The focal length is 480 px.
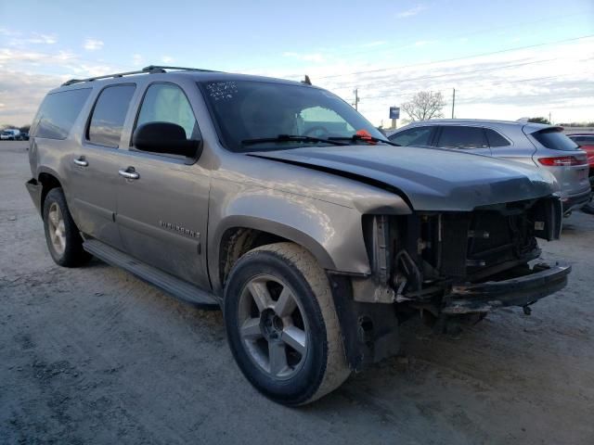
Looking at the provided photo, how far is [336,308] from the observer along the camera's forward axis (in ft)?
7.99

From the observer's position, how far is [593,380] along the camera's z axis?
3018 millimetres

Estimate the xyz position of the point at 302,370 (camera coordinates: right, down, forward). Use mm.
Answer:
(28, 809, 2607)

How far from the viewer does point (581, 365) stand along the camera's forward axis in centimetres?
320

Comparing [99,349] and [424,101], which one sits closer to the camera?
[99,349]

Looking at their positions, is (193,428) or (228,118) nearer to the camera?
(193,428)

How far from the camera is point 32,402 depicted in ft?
9.13

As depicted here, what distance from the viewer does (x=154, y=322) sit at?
12.9ft

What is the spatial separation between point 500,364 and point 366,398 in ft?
3.42

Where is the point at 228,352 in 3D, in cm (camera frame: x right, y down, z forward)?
(-49, 93, 340)

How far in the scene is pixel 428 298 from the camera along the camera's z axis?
8.15 feet

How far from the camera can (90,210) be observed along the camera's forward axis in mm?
4512

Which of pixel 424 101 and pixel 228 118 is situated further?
pixel 424 101

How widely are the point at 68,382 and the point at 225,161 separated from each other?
5.60 feet

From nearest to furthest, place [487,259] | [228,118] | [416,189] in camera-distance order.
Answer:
[416,189]
[487,259]
[228,118]

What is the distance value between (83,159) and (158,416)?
108 inches

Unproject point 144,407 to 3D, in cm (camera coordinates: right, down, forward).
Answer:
(-88, 107, 275)

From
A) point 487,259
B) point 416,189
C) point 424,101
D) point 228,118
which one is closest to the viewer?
point 416,189

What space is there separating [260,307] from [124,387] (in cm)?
101

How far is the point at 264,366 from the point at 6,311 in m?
2.65

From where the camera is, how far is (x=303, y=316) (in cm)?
254

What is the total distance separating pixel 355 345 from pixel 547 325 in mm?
2241

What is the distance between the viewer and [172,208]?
3393 mm
